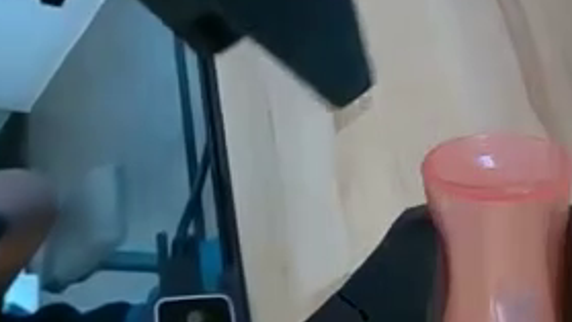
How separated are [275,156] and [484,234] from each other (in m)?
0.295

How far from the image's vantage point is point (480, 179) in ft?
0.301

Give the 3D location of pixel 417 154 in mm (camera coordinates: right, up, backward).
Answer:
(58, 3, -289)

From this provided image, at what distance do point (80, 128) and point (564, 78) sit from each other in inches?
125.55

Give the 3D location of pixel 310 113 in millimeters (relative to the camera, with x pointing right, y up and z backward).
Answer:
(14, 25, -360)

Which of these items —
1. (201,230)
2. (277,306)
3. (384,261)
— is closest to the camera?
(384,261)

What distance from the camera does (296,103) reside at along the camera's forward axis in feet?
1.220

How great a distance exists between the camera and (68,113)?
3411 millimetres

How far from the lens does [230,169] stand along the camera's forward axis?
42.3 centimetres

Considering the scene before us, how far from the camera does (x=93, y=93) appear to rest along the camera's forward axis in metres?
3.166

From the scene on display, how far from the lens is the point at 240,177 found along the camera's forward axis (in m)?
0.411

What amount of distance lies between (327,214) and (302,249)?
0.026 m

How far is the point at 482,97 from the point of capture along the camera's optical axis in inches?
10.25

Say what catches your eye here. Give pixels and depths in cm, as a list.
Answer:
- pink bottle (491, 290): 9.2 cm

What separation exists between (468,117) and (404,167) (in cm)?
4.2

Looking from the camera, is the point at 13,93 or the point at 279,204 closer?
the point at 279,204

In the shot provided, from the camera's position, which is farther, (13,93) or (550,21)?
(13,93)

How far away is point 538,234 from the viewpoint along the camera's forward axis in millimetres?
88
